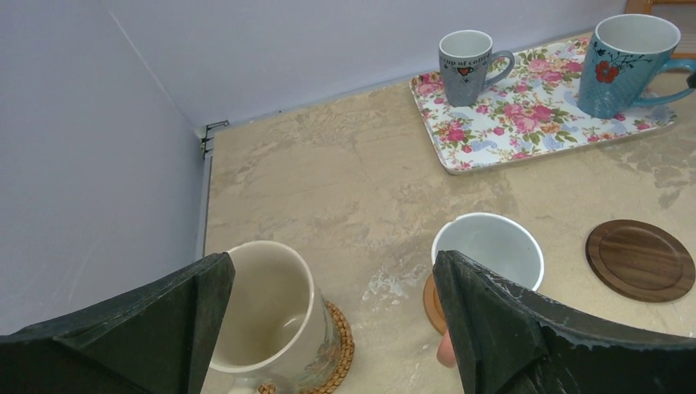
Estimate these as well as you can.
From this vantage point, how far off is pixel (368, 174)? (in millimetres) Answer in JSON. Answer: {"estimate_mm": 481}
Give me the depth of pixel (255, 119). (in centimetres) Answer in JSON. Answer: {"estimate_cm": 62.6}
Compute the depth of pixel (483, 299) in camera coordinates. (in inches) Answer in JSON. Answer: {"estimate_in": 4.0}
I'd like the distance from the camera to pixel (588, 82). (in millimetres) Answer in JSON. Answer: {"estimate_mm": 439}
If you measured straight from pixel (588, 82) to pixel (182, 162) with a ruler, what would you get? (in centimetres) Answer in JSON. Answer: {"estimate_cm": 57.9}
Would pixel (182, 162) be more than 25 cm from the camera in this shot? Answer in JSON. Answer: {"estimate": true}
